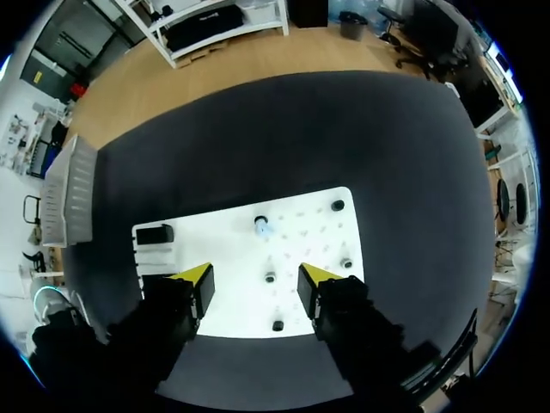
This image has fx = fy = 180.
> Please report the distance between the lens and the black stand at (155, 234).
By my estimate, the black stand at (155, 234) is 0.192 m from the camera.
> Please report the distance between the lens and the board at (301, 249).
By my estimate, the board at (301, 249) is 0.181 m from the camera.
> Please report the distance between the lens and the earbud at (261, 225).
By my estimate, the earbud at (261, 225) is 0.185 m from the camera.
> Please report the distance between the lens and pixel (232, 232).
By my estimate, pixel (232, 232) is 0.196 m from the camera.
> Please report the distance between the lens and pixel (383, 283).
By my estimate, pixel (383, 283) is 0.161 m from the camera.
